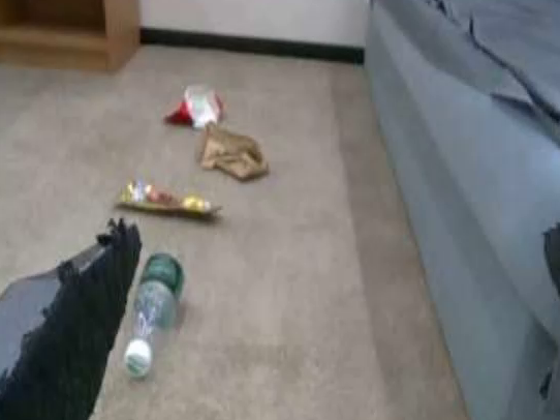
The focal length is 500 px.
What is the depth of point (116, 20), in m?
1.568
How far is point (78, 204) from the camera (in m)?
0.952
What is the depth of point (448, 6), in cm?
83.2
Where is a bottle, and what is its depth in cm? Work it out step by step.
Position in the image: (160, 282)
Edge pixels: (134, 311), (172, 321)
Span in the image = √((172 - 134)² + (321 - 311)²) = 39 px
Actual span ≈ 5.2 cm
Depth = focal length × actual span / span in the image = 500 × 5.2 / 39 = 66.7 cm
